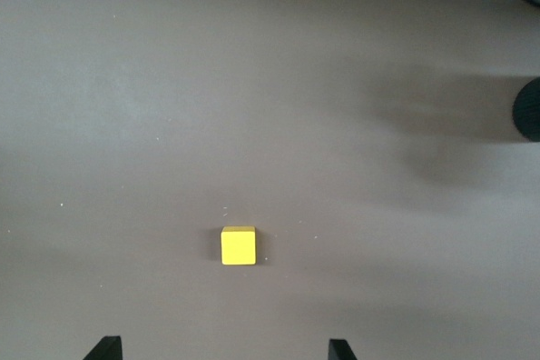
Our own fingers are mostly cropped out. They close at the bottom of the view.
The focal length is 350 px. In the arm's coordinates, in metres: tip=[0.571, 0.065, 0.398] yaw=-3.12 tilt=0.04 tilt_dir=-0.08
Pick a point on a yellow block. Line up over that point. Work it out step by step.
Yellow block: pixel (238, 245)
Where the gripper would land: (252, 233)
Gap right in the image: about -0.020 m
Gap up in the image: about -0.020 m
Image right, in the arm's axes = (cos(yaw), sin(yaw)) = (cos(-3.12), sin(-3.12)) = (-1.000, -0.022)
Image up, in the arm's axes = (-sin(yaw), cos(yaw)) = (0.022, -1.000)
Move = gap right * image right + gap up * image up = -0.020 * (-1.000, -0.022) + (-0.020) * (0.022, -1.000) = (0.020, 0.020) m
New position = tip + move = (0.571, 0.065) + (0.020, 0.020) = (0.591, 0.085) m
Length of the move = sqrt(0.020^2 + 0.020^2) = 0.028 m
Lined up before the move (within 0.02 m)? 0.028 >= 0.02, so no
